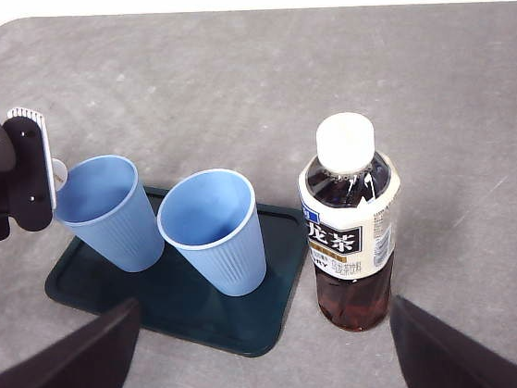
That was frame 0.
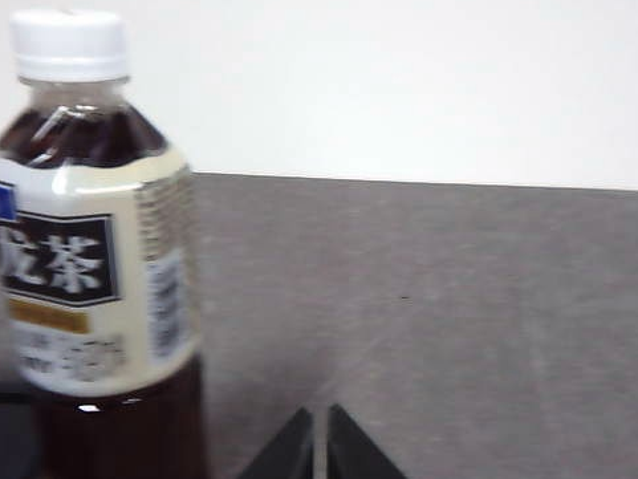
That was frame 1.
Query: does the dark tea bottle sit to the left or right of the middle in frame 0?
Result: Right
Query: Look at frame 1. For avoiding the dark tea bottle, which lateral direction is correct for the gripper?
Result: Right
